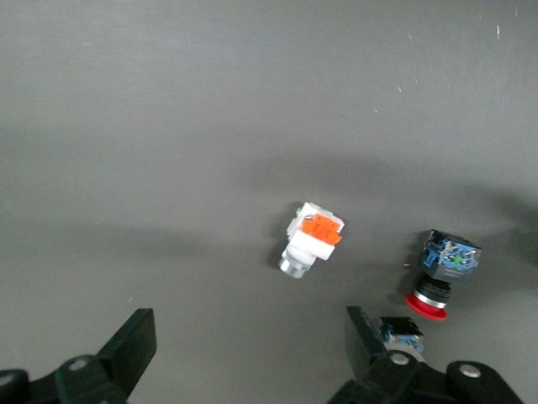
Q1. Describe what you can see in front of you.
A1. A plain grey surface with a few small scratches takes up most of the view, and a few small parts that look like electrical components lie on it. One is white with an orange section, one has a black and blue body with a wide round cap, and another is partly hidden near the bottom.

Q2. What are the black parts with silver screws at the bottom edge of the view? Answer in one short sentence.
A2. They are parts of your gripper.

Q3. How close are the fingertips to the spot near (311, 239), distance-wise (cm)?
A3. 12.0 centimeters

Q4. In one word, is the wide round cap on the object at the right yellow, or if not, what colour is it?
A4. Red

